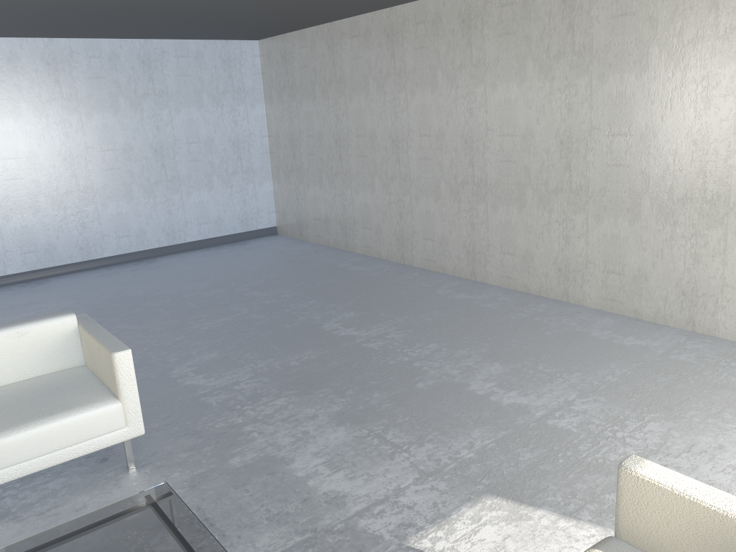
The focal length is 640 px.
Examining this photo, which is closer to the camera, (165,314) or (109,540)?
(109,540)

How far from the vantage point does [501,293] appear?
5435 millimetres

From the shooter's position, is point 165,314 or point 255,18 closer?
point 165,314

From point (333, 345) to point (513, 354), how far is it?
124cm

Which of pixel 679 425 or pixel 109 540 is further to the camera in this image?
pixel 679 425

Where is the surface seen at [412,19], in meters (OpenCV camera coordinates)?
(0.40, -2.34, 5.83)

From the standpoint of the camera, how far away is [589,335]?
4375mm

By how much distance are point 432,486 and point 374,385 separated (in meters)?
1.09

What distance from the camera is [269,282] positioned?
6273 millimetres

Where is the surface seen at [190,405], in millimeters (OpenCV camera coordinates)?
(-1025, 751, 3687)

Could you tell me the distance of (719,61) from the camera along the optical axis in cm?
385

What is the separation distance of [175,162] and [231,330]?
3517 mm

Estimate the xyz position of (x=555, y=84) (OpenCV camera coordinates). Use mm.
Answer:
(1405, -1437, 4783)

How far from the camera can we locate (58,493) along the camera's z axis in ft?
9.49

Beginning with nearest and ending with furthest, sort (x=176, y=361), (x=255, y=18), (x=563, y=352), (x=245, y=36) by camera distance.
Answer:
(x=563, y=352), (x=176, y=361), (x=255, y=18), (x=245, y=36)

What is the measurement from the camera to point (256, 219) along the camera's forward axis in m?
8.47

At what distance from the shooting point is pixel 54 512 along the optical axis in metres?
2.75

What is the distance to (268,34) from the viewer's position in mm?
7563

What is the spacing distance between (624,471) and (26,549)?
78.8 inches

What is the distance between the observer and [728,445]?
9.62 ft

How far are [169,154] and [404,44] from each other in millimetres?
3246

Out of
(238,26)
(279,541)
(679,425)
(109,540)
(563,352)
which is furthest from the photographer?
(238,26)

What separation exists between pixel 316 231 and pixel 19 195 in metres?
3.27
